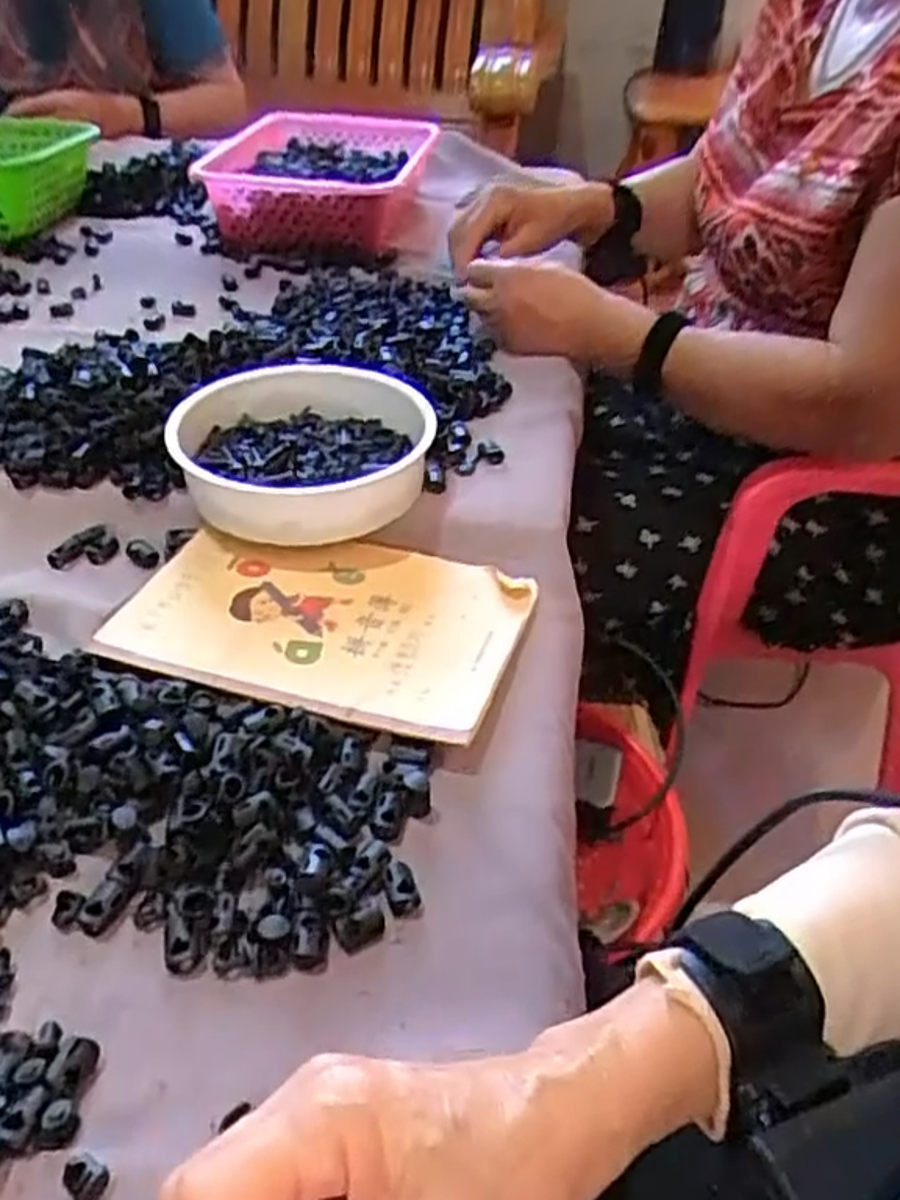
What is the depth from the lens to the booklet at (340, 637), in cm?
52.5
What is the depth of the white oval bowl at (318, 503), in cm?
61.6
